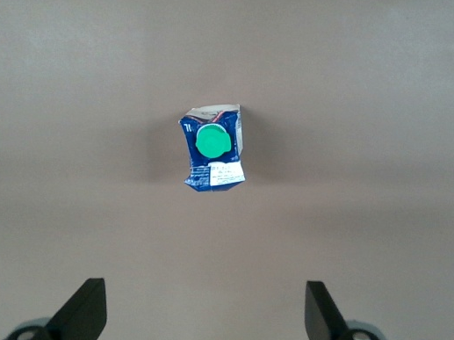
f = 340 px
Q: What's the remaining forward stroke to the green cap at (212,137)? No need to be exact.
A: Approximately 18 cm
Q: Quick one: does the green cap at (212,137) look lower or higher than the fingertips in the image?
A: Higher
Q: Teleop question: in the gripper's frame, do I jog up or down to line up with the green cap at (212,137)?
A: Up
